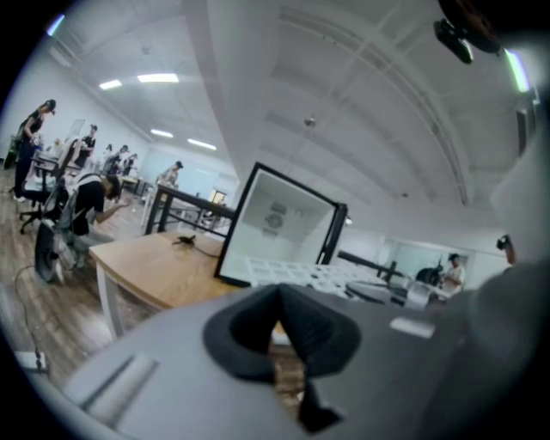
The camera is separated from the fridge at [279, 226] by 0.69 m.
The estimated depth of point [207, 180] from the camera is 3.92 m.
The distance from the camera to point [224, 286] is 0.43 m.
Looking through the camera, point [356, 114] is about 1.77 m away.
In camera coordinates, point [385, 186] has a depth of 3.28 m.
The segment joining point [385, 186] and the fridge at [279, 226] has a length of 4.40 m.
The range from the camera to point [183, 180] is 3.70 m.
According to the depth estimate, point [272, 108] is 2.18 m from the camera.
